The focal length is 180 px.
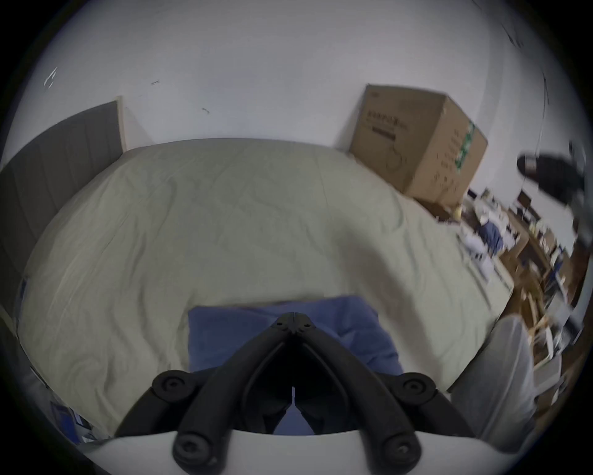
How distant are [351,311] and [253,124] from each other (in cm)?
104.2

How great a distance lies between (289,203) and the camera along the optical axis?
0.418 m

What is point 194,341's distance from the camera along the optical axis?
15.7cm

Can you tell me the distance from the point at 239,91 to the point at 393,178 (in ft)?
3.019

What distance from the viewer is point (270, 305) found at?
0.225 meters

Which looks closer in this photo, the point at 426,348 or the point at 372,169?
the point at 426,348

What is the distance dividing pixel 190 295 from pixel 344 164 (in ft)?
2.612

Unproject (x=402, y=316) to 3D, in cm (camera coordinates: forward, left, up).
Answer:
(24.0, -17.6, -13.0)

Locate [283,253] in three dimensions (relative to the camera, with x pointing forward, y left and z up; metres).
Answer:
(0.299, 0.023, -0.025)

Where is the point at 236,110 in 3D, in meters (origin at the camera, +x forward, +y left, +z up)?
(0.774, 0.339, 0.714)

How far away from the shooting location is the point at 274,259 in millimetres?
285

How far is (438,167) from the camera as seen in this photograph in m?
0.560

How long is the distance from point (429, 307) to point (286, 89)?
112.3cm

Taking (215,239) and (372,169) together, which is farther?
(372,169)

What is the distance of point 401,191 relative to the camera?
669mm

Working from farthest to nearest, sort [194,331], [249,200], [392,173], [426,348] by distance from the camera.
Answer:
1. [392,173]
2. [249,200]
3. [426,348]
4. [194,331]

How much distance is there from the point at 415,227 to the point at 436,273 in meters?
0.177

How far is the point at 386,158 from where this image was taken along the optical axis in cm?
74.3

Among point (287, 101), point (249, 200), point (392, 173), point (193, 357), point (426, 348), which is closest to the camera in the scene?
point (193, 357)

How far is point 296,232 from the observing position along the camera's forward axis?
1.127 feet

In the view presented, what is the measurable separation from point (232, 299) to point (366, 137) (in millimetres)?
1067

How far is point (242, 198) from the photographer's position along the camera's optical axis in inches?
15.72

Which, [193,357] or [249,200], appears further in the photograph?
[249,200]
